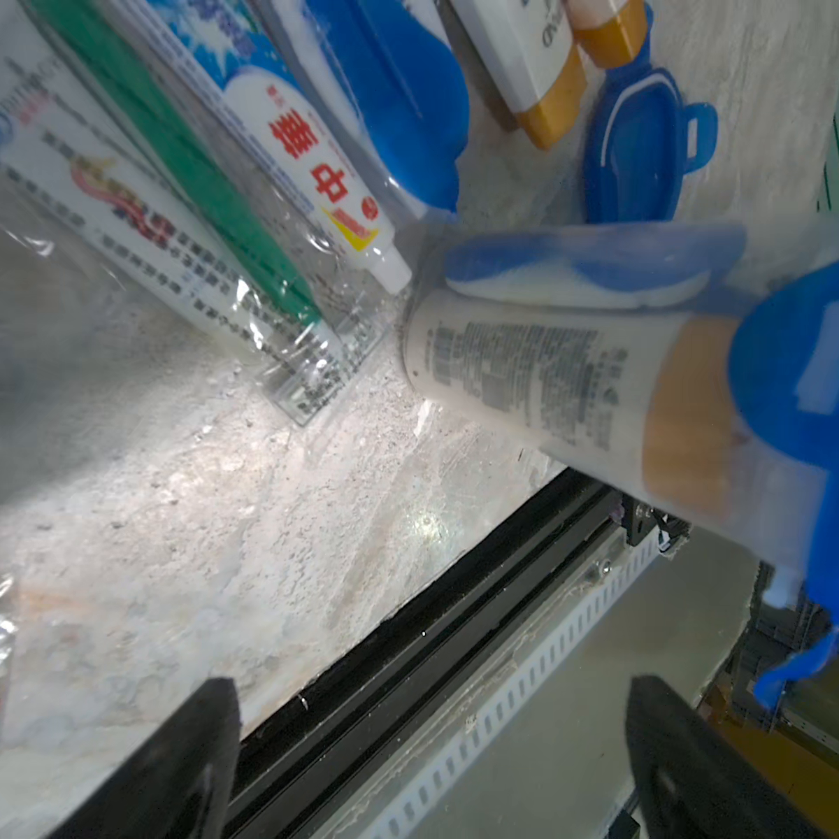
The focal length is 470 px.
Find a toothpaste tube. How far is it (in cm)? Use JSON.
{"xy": [204, 36], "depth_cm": 11.4}
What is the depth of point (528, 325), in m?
0.14
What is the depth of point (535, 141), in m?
0.18
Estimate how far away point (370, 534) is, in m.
0.20
